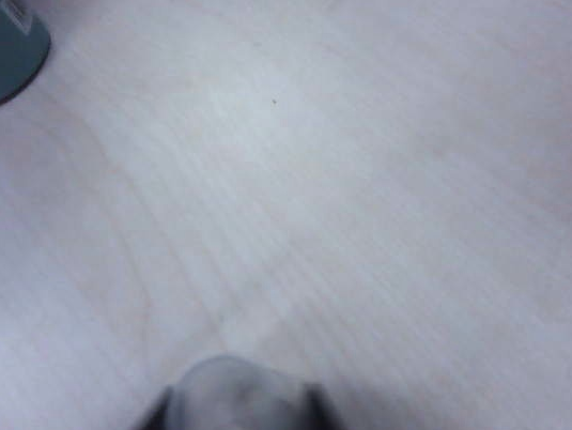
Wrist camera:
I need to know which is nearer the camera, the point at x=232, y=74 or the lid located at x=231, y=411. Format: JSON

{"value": "lid located at x=231, y=411"}

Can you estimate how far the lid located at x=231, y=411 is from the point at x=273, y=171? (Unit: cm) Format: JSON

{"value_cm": 6.3}

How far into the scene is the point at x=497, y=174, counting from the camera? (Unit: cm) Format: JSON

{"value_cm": 12.1}

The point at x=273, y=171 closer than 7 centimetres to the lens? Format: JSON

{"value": false}

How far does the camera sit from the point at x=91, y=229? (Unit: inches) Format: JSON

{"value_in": 5.7}

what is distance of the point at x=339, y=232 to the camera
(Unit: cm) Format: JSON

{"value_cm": 12.5}

